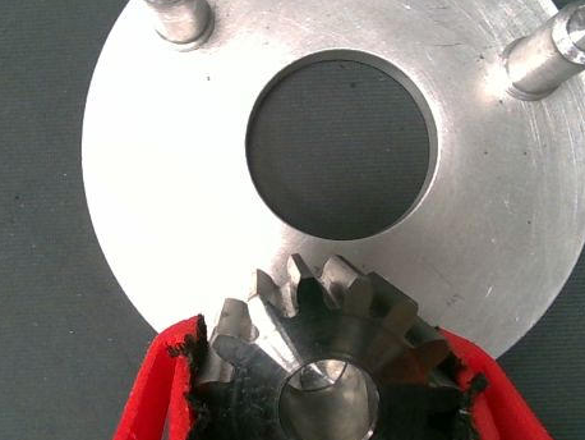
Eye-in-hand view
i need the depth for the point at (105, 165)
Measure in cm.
12.3 centimetres

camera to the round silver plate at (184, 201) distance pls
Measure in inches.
4.9 inches

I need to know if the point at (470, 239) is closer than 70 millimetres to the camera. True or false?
false

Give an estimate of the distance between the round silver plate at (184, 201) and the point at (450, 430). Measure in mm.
79 millimetres

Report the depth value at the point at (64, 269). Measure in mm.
130 millimetres

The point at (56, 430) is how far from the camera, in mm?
128 millimetres

